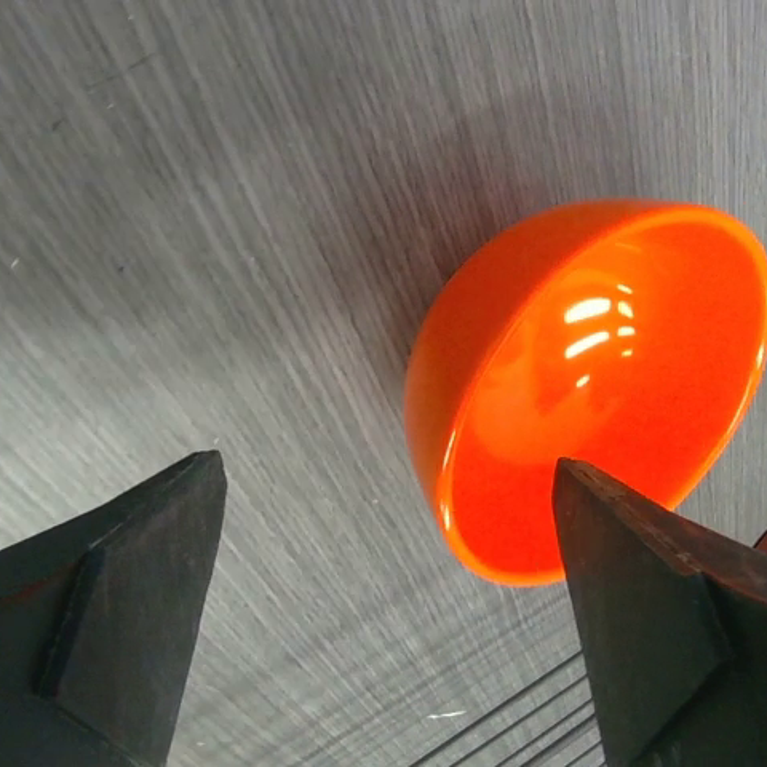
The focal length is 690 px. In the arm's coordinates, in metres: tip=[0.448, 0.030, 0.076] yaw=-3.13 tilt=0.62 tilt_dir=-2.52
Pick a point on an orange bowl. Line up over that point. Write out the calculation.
Orange bowl: at (592, 384)
Going straight down, the gripper lands at: (281, 362)
Offset right in the image ≈ 0.092 m
Offset up in the image ≈ -0.019 m
Image right, in the arm's axes = (cos(yaw), sin(yaw)) = (cos(-3.13), sin(-3.13)) = (-1.000, -0.012)
Image up, in the arm's axes = (-sin(yaw), cos(yaw)) = (0.012, -1.000)
Move = offset right × image right + offset up × image up = 0.092 × (-1.000, -0.012) + (-0.019) × (0.012, -1.000) = (-0.092, 0.018) m
New position = tip + move = (0.448, 0.030) + (-0.092, 0.018) = (0.356, 0.048) m
Distance to move = √((-0.092)² + 0.018²) = 0.094 m
Already lined up (within 0.02 m)? 0.094 ≥ 0.02, so no
